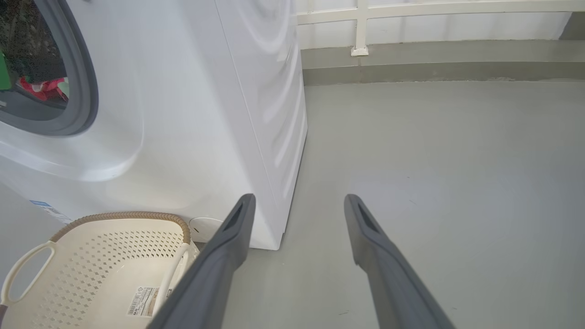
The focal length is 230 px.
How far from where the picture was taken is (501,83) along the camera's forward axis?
0.75 meters

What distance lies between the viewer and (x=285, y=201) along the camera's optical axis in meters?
0.45

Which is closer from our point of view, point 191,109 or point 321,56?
point 191,109

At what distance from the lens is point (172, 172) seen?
0.30 metres

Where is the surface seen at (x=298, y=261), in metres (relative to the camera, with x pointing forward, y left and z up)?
(0.424, -0.016, -0.186)

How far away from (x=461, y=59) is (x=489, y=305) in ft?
2.66

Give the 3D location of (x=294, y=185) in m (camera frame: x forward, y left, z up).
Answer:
(0.528, -0.009, -0.051)

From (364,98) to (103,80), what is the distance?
751mm

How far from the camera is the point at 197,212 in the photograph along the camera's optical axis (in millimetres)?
366

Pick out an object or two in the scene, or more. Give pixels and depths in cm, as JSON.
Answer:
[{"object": "clothes", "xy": [44, 86], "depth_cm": 32.8}, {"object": "basket", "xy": [91, 255], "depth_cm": 43.0}, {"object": "white rail", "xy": [411, 13], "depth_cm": 77.6}, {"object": "washing machine", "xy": [183, 114], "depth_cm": 22.1}]

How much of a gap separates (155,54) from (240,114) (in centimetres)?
9.2

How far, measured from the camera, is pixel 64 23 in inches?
7.49

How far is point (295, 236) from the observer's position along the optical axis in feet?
1.52

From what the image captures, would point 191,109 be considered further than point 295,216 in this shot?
No

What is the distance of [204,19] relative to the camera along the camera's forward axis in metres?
0.18

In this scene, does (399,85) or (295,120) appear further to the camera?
(399,85)

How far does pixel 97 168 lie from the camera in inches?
13.69

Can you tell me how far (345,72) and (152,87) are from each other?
2.586 feet
